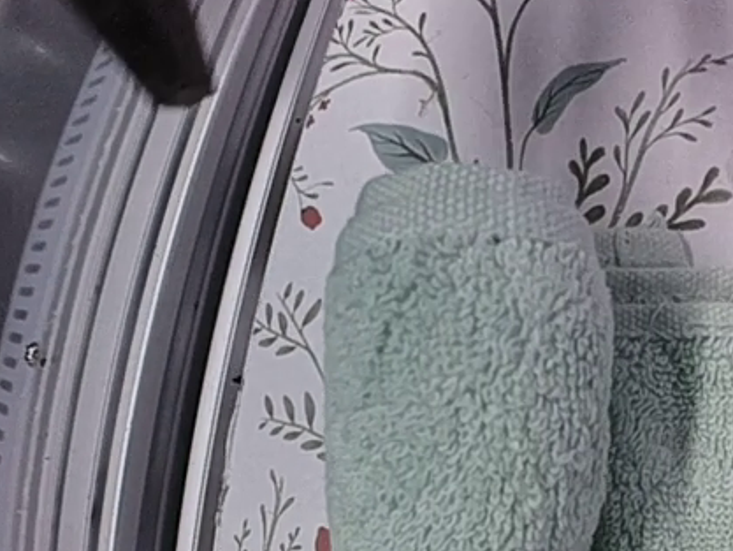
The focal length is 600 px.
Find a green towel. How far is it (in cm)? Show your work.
Location: (471, 338)
Endpoints: (329, 465), (603, 465)
Span in pixels = 603 - 329 = 274 px
Physical span ≈ 3.9 cm
Distance from the camera = focal length * physical span / span in pixels = 600 * 3.9 / 274 = 8.5 cm
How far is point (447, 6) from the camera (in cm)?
16.0
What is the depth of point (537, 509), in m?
0.074
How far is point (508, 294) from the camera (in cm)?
7.8
